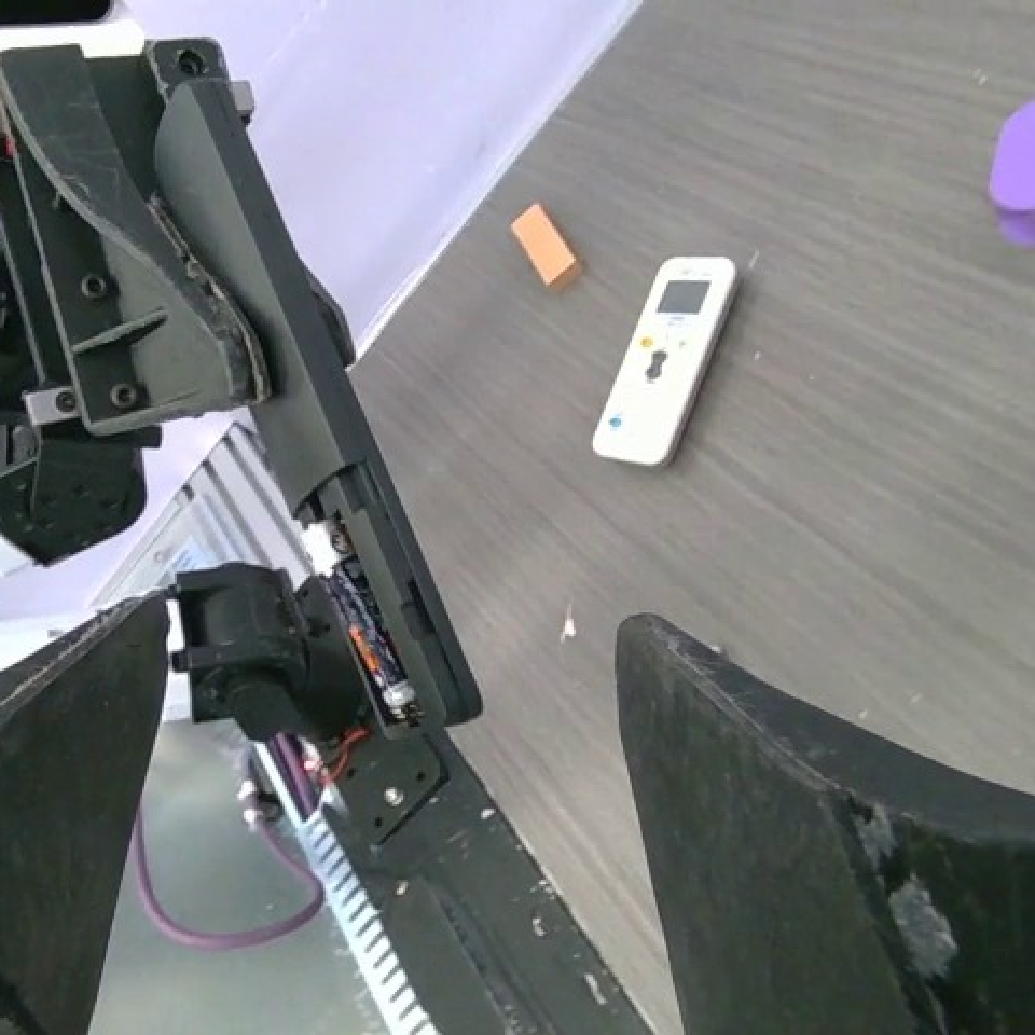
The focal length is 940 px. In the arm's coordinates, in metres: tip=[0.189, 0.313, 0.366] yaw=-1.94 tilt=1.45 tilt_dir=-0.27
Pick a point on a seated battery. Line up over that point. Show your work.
Seated battery: pixel (359, 622)
Going straight down, the gripper lands at: (917, 896)
Error right in the image ≈ -0.031 m
Error up in the image ≈ 0.020 m
Image right, in the arm's axes = (cos(yaw), sin(yaw)) = (cos(-1.94), sin(-1.94)) = (-0.361, -0.933)
Image up, in the arm's axes = (-sin(yaw), cos(yaw)) = (0.933, -0.361)
Move = error right × image right + error up × image up = -0.031 × (-0.361, -0.933) + 0.020 × (0.933, -0.361) = (0.030, 0.022) m
New position = tip + move = (0.189, 0.313) + (0.030, 0.022) = (0.219, 0.335) m
Length of the move = √(0.030² + 0.022²) = 0.037 m
Already lined up (within 0.02 m)? 0.037 ≥ 0.02, so no
